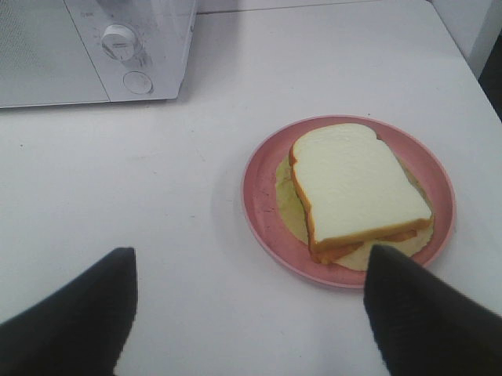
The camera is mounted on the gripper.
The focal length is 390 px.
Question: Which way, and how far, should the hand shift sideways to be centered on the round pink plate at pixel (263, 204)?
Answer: right: 19 millimeters

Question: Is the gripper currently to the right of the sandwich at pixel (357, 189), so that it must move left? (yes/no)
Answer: no

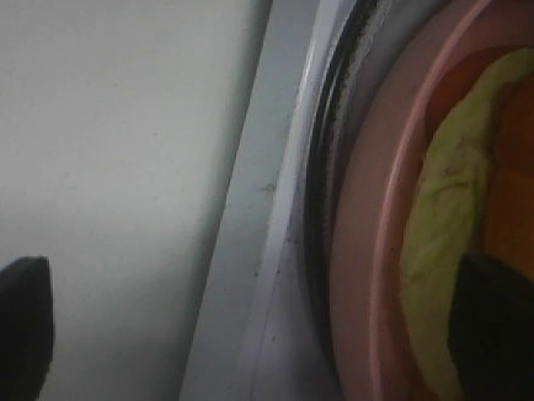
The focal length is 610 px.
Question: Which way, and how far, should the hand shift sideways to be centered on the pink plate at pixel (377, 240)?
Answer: right: 36 millimeters

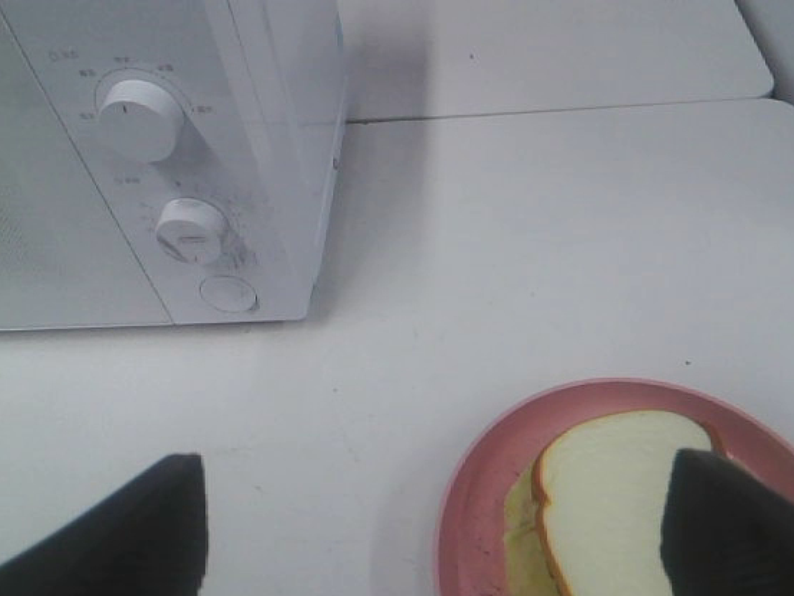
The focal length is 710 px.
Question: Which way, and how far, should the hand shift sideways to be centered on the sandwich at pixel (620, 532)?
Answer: right: 92 millimeters

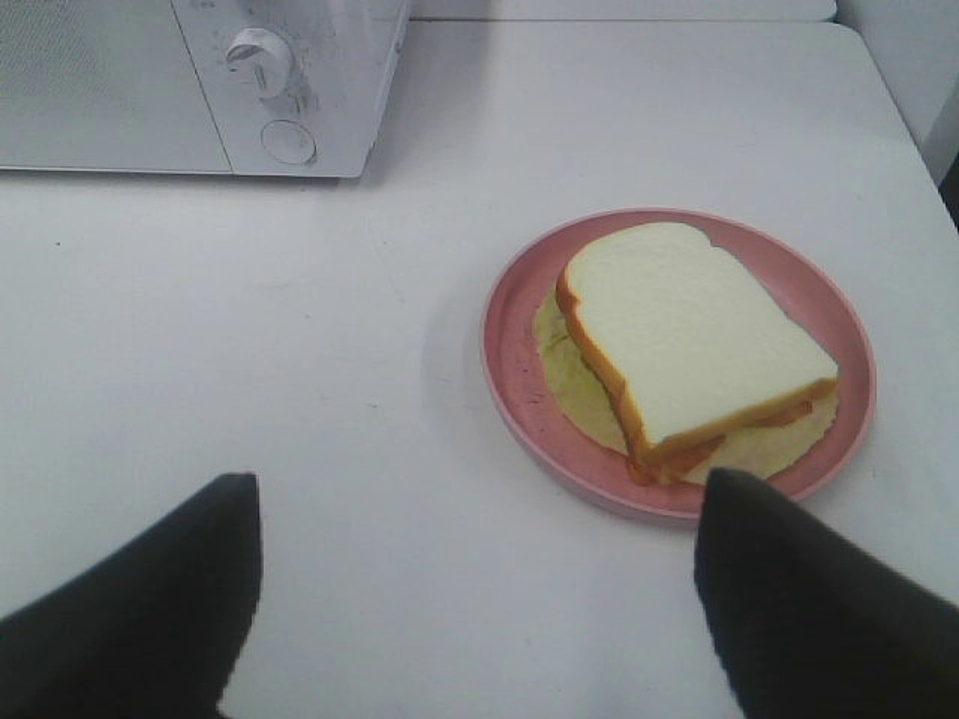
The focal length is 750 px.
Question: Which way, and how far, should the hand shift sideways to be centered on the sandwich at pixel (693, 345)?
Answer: right: 114 millimeters

